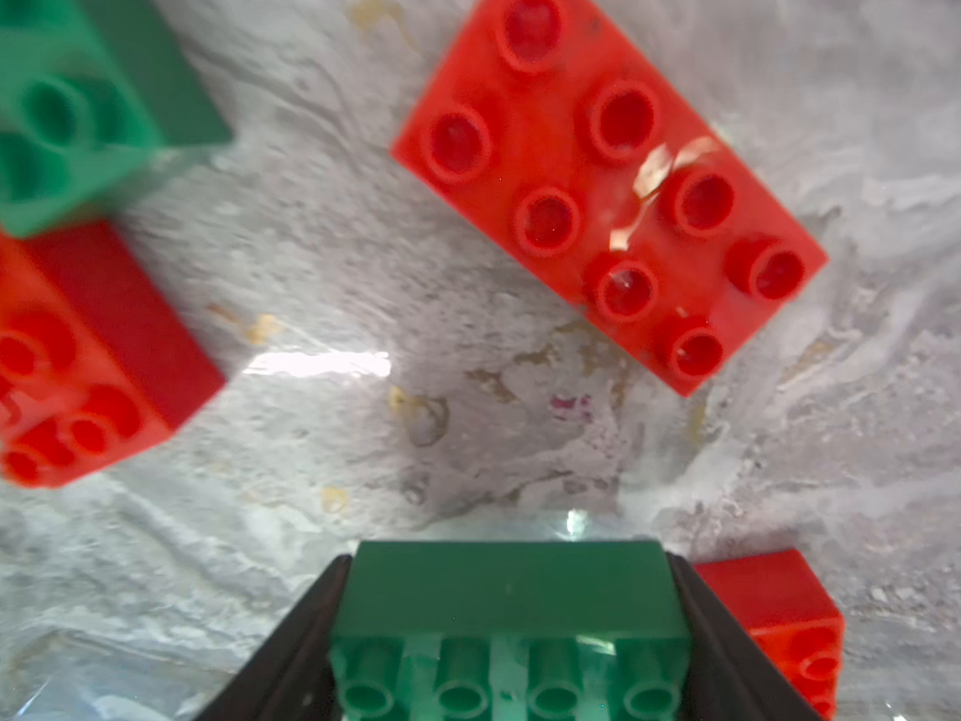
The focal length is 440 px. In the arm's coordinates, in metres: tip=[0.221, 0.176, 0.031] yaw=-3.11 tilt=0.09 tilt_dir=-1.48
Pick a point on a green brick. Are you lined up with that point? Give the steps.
Green brick: at (484, 637)
Going straight down, the gripper lands at: (507, 582)
Error right in the image ~ -0.004 m
Error up in the image ~ 0.009 m (as if seen from straight overhead; perspective puts the point's pixel below the landing spot)
Image right, in the arm's axes = (cos(yaw), sin(yaw)) = (cos(-3.11), sin(-3.11)) = (-1.000, -0.032)
Image up, in the arm's axes = (-sin(yaw), cos(yaw)) = (0.032, -1.000)
Move = error right * image right + error up * image up = -0.004 * (-1.000, -0.032) + 0.009 * (0.032, -1.000) = (0.004, -0.009) m
Target = tip + move = (0.221, 0.176) + (0.004, -0.009) = (0.225, 0.167) m
Length of the move = sqrt(0.004**2 + (-0.009)**2) = 0.010 m
Lined up (within 0.02 m)? 0.010 < 0.02, so yes
